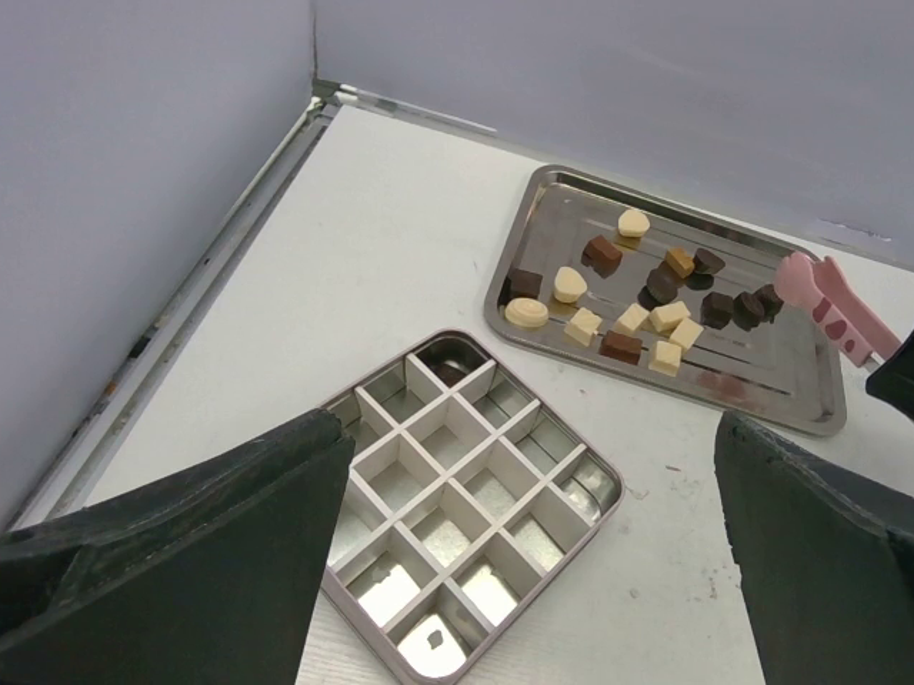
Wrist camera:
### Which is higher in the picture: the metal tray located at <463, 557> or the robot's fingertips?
the robot's fingertips

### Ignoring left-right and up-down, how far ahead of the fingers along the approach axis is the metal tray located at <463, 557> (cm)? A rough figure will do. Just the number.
5

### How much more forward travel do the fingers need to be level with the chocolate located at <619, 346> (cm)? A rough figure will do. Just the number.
27

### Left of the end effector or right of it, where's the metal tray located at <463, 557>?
left

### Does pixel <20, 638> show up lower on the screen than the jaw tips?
yes

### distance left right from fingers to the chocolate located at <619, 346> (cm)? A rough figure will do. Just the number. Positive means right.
+7

